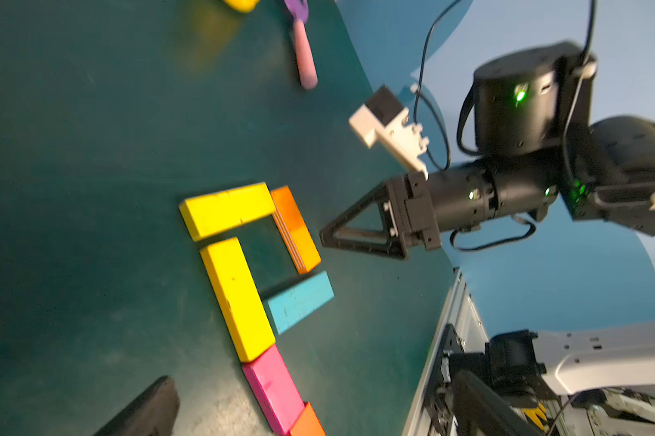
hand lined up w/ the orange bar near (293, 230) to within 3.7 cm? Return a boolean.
False
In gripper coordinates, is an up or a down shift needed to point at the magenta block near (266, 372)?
Down
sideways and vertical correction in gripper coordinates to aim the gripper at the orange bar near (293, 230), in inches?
Left by 1 in / down by 2 in
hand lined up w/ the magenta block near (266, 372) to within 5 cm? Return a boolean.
False
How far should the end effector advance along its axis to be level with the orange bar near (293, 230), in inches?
~7 in
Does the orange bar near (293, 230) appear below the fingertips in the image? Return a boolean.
False
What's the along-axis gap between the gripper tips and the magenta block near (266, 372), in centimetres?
~8 cm
